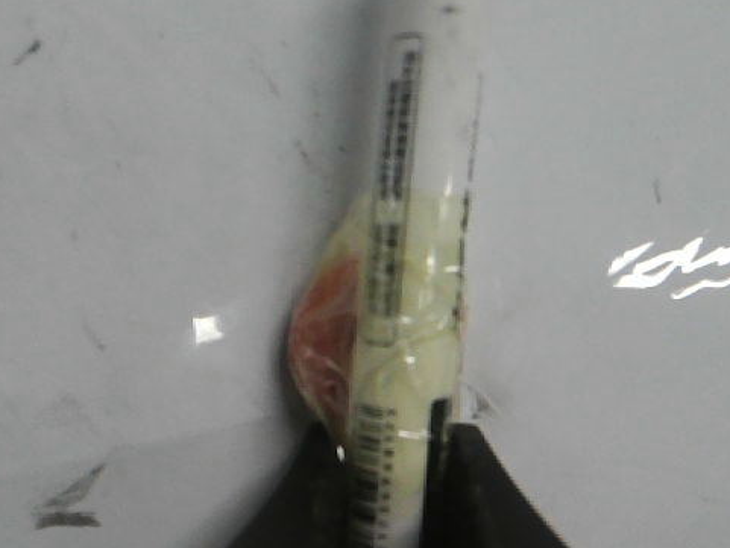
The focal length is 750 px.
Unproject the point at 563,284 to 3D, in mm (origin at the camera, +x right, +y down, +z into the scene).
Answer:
(37, 2, 140)

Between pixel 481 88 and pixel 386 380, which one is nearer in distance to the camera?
pixel 386 380

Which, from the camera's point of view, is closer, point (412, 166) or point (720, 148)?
point (412, 166)

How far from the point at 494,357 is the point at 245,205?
5.2 cm

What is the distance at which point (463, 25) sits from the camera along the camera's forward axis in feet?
0.343

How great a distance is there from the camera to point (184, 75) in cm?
12.0

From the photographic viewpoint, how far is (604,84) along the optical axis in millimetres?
141

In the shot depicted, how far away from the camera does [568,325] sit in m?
0.140

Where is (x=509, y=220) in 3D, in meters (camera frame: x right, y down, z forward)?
(0.026, -0.010, 0.136)

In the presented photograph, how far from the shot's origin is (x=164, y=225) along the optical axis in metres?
0.120

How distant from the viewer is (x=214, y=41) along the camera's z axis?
0.122 meters

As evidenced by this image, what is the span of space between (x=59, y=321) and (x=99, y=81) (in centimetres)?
3.7

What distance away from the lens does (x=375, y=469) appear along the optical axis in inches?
4.04

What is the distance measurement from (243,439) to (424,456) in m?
0.035

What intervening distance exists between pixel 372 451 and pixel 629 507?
6.8cm

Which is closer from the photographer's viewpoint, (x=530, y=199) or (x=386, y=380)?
(x=386, y=380)

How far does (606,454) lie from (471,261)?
0.153 ft

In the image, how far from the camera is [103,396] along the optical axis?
11.8 centimetres

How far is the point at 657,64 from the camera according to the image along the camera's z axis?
144 millimetres

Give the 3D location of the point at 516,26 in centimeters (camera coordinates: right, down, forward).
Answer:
(2.8, -4.5, 13.6)

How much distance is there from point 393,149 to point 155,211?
4.1cm
